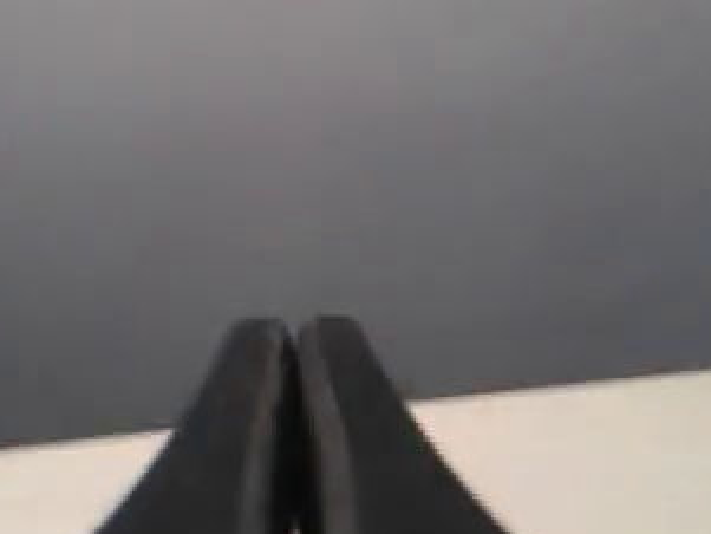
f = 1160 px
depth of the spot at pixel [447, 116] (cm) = 93.1
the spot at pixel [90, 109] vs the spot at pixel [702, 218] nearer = spot at pixel [90, 109]
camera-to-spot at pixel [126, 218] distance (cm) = 90.6
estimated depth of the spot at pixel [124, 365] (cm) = 97.1
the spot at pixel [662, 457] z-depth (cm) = 62.4
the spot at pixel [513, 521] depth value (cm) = 56.7
